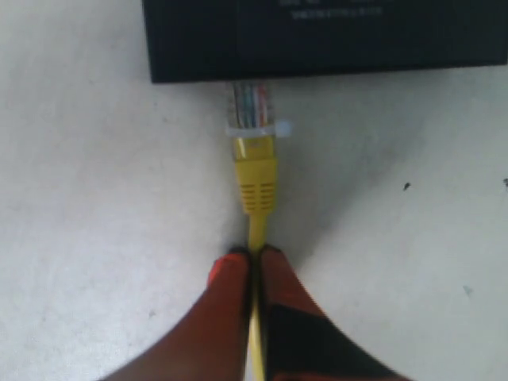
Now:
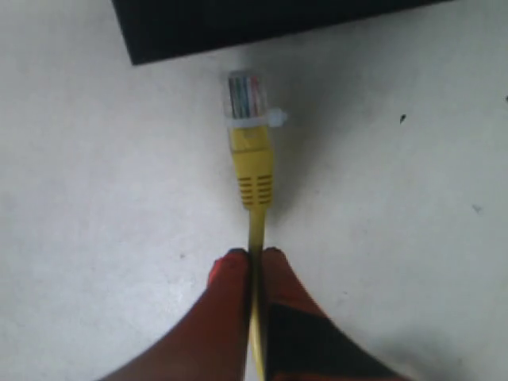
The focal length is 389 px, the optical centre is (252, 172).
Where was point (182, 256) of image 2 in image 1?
[151, 314]
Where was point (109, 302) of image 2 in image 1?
[53, 363]
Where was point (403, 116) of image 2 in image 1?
[407, 184]
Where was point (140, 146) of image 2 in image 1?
[127, 181]
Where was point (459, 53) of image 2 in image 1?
[465, 129]
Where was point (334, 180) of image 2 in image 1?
[331, 243]
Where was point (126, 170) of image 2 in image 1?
[106, 206]
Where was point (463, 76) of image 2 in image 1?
[467, 152]
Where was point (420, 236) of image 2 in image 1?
[412, 314]
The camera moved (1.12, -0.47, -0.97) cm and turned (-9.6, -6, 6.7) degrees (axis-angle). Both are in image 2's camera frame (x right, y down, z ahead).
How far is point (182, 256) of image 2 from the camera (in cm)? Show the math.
Match in image 1: (151, 314)
Lens distortion: small
With the camera's turn undone = (151, 314) rotated by (9.6, 6, -6.7) degrees = (209, 250)
Parallax in x = 209 - 182 = 27 px
Pixels from centre = 209 - 252 = -43 px
Depth = (focal length * move right - pixels from centre * move ahead) / parallax = (389 * 1.12 - (-43) * (-0.97)) / 27 = (435.68 - 41.71) / 27 = 393.97 / 27 = 14.6 cm
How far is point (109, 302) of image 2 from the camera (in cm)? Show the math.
Match in image 1: (53, 363)
Lens distortion: small
With the camera's turn undone = (53, 363) rotated by (9.6, 6, -6.7) degrees = (130, 299)
Parallax in x = 130 - 109 = 21 px
Pixels from centre = 130 - 252 = -122 px
Depth = (focal length * move right - pixels from centre * move ahead) / parallax = (389 * 1.12 - (-122) * (-0.97)) / 21 = (435.68 - 118.34) / 21 = 317.34 / 21 = 15.1 cm
